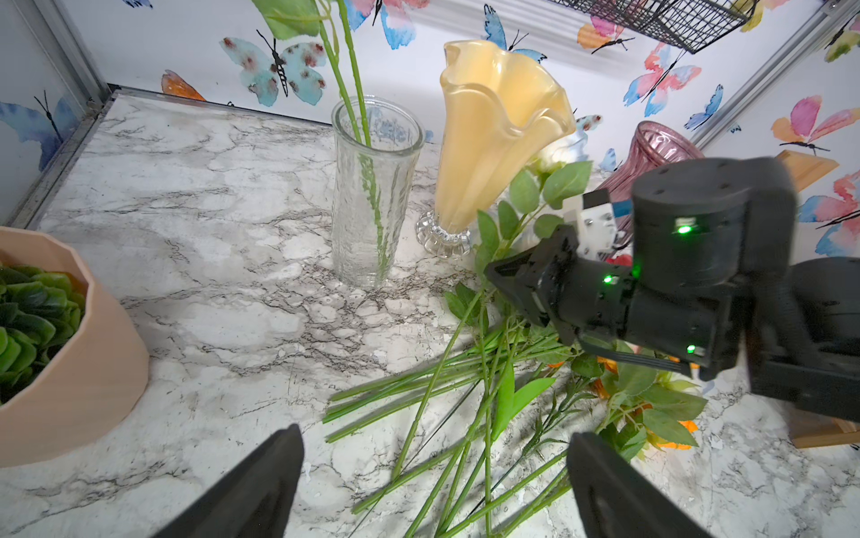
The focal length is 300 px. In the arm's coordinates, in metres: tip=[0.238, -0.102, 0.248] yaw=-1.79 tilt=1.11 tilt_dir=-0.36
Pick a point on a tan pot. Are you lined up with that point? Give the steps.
Tan pot: pixel (85, 391)
Spot straight below the gripper: (363, 486)
Error right in the image ≈ -0.203 m
Error up in the image ≈ 0.046 m
Image right, in the arm's axes = (cos(yaw), sin(yaw)) = (cos(-1.79), sin(-1.79)) = (-0.217, -0.976)
Image up, in the arm's axes = (-sin(yaw), cos(yaw)) = (0.976, -0.217)
Move = error right × image right + error up × image up = -0.203 × (-0.217, -0.976) + 0.046 × (0.976, -0.217) = (0.089, 0.188) m
New position = tip + move = (0.238, -0.102) + (0.089, 0.188) = (0.327, 0.086) m
Length of the move = √(0.089² + 0.188²) = 0.208 m
Lined up (within 0.02 m)? 0.208 ≥ 0.02, so no
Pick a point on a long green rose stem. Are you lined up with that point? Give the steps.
Long green rose stem: pixel (407, 441)
Spot straight below the gripper: (363, 486)
Error right in the image ≈ 0.039 m
Error up in the image ≈ 0.035 m
Image right, in the arm's axes = (cos(yaw), sin(yaw)) = (cos(-1.79), sin(-1.79)) = (-0.217, -0.976)
Image up, in the arm's axes = (-sin(yaw), cos(yaw)) = (0.976, -0.217)
Move = error right × image right + error up × image up = 0.039 × (-0.217, -0.976) + 0.035 × (0.976, -0.217) = (0.026, -0.046) m
New position = tip + move = (0.238, -0.102) + (0.026, -0.046) = (0.264, -0.148) m
Length of the move = √(0.026² + (-0.046)²) = 0.053 m
Lined up (within 0.02 m)? 0.053 ≥ 0.02, so no
